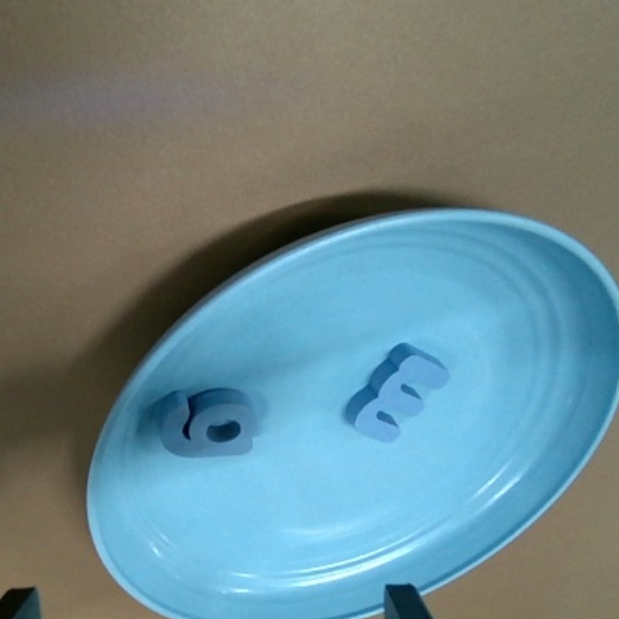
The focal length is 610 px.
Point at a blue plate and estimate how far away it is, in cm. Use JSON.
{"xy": [454, 501], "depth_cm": 26.1}
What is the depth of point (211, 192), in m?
0.162
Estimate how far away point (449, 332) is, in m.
0.209
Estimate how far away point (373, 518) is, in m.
0.260
